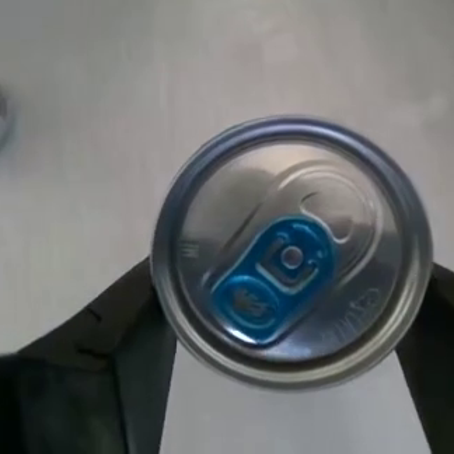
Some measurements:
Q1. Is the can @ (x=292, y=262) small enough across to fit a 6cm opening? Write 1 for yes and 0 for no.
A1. 1

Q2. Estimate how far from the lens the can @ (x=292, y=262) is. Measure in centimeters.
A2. The distance between the lens and the can @ (x=292, y=262) is 7.4cm.

